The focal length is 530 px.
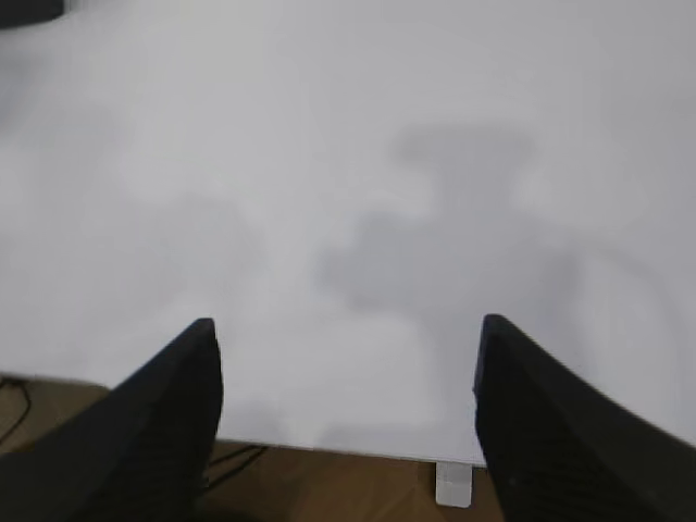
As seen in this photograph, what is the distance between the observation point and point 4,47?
45.4cm

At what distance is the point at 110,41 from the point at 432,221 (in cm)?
31.3

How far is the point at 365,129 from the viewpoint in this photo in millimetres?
411

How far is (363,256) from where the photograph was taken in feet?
1.20

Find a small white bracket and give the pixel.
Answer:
(455, 484)

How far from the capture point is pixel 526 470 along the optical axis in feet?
0.31

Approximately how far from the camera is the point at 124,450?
73mm

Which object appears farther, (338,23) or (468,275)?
(338,23)

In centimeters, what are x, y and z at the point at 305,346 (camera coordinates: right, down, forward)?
(-2.9, 6.8, 34.0)

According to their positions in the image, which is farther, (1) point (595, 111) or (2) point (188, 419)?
(1) point (595, 111)

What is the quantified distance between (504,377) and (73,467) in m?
0.07

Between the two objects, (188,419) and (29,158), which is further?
(29,158)

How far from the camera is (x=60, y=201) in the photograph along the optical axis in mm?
385

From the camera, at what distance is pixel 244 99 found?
426mm

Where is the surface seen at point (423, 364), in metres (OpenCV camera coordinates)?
(0.046, 0.078, 0.334)

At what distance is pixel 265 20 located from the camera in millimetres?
462

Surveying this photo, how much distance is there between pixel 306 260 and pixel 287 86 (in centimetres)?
15.4

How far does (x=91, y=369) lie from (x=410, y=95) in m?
0.30
